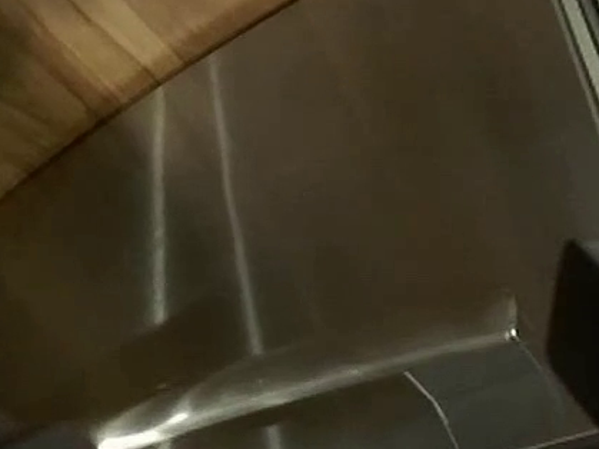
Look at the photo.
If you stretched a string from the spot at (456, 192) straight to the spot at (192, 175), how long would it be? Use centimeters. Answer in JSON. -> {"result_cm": 32.2}
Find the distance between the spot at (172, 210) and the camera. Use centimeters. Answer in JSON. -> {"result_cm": 98.4}
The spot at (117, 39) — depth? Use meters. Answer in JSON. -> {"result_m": 1.188}
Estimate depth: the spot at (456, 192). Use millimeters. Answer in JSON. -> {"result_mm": 764}
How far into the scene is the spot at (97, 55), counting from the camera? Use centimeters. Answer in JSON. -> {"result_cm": 120.1}
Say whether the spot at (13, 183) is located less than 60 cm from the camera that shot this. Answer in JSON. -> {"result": false}
